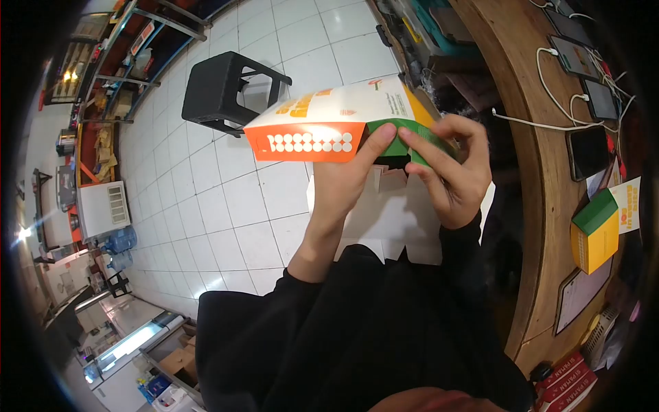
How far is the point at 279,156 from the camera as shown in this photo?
0.180 m

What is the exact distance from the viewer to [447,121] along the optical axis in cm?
13.9

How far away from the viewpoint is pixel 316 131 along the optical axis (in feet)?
0.546

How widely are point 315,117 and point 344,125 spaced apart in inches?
0.98

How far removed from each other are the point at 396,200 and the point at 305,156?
8.61 inches

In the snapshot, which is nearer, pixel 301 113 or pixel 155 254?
pixel 301 113

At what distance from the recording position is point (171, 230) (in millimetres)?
1426

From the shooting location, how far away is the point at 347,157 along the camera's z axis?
6.87 inches

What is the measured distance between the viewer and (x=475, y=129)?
0.419ft

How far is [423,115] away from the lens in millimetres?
172

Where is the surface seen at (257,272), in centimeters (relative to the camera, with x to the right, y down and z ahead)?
(-53.0, 44.0, 130.1)

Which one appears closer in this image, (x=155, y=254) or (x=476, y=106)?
(x=476, y=106)

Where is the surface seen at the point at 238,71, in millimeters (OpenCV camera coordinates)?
(-383, -532, 634)

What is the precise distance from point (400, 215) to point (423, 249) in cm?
7.6

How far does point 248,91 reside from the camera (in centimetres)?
108.2

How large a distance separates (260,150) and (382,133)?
0.356 ft

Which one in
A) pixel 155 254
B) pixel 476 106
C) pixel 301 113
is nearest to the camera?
pixel 301 113

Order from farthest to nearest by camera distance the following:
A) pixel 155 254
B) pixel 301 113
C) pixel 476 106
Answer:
pixel 155 254, pixel 476 106, pixel 301 113

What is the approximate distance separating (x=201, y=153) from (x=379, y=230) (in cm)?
137.9

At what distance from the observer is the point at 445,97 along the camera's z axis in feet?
1.975

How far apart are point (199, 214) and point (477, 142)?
162.4 cm

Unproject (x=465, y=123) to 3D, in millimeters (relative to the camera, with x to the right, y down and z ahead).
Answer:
(99, -64, 130)
